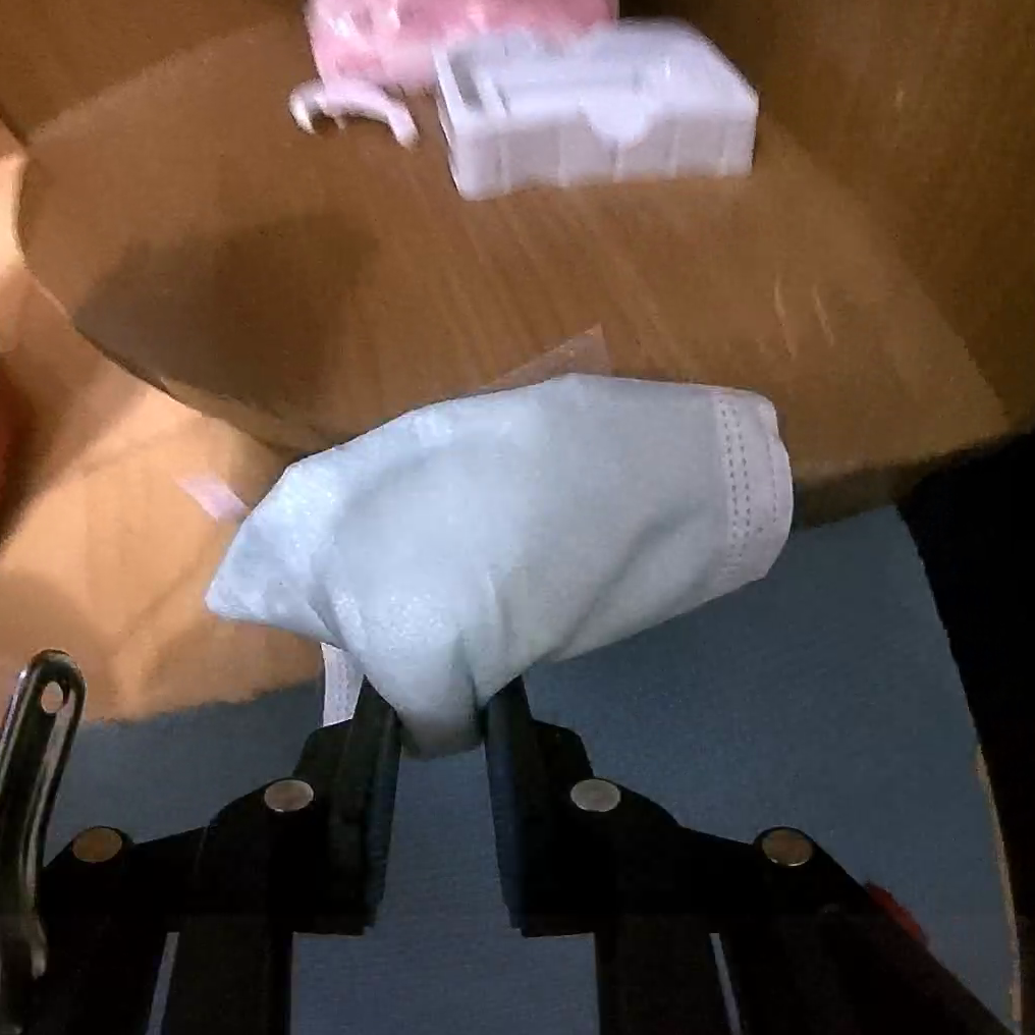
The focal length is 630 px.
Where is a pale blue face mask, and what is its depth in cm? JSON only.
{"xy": [508, 535], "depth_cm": 9.9}
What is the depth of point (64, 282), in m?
0.221
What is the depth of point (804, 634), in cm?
22.9
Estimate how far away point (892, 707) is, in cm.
21.0
